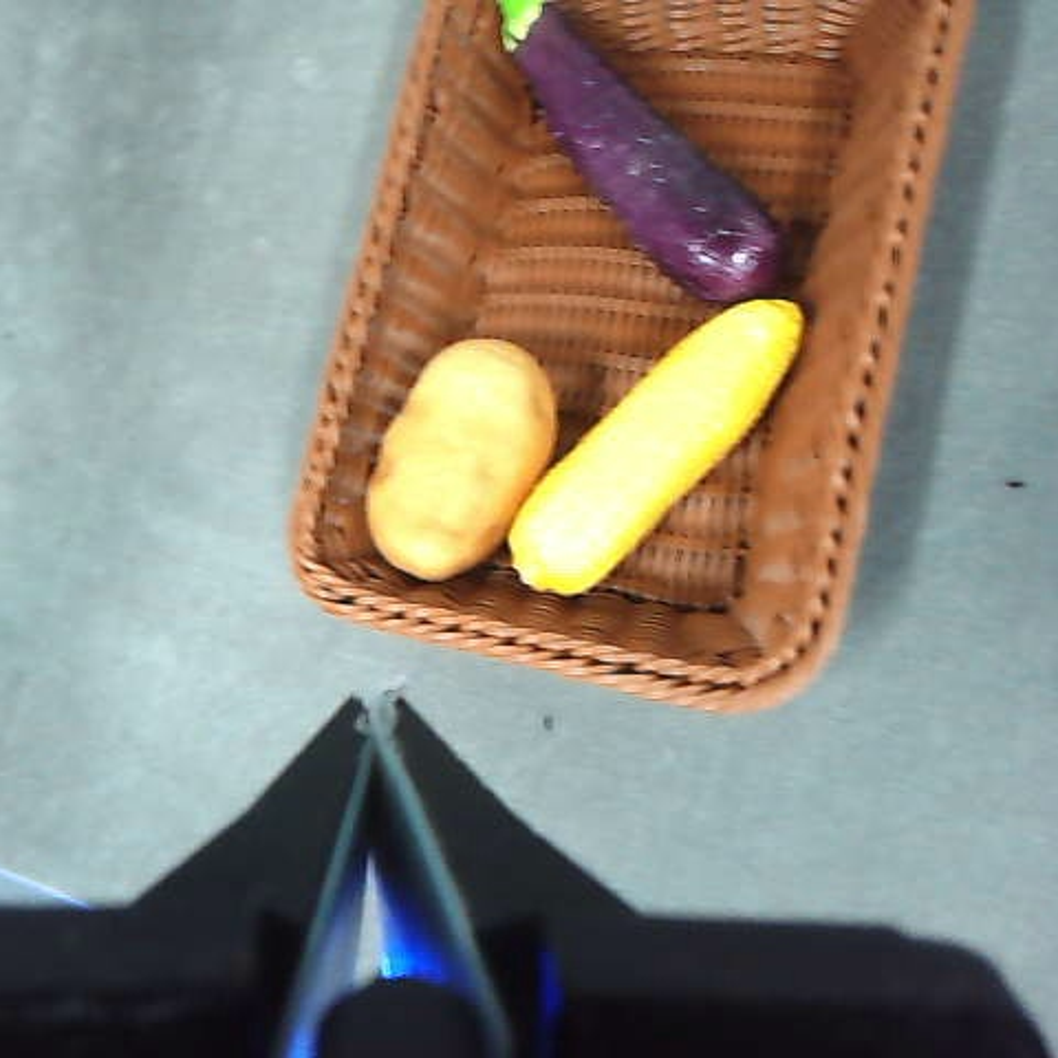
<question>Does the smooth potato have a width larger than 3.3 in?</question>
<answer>Nope</answer>
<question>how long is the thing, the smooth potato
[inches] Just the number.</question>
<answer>3.6</answer>
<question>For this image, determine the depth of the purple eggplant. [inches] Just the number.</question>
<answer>14.0</answer>
